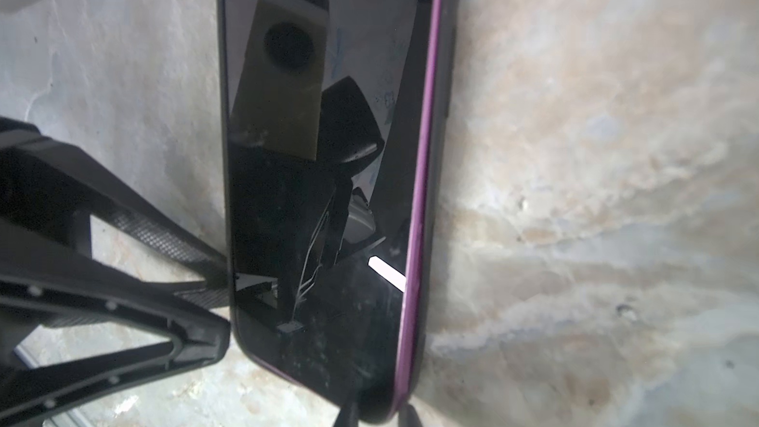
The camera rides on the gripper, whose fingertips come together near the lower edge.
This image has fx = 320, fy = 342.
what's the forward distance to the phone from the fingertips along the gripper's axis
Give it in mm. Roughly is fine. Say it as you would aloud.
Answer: Thirty-four millimetres
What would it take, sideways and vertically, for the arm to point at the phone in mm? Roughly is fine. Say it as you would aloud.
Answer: Left: eight millimetres, up: ninety-six millimetres
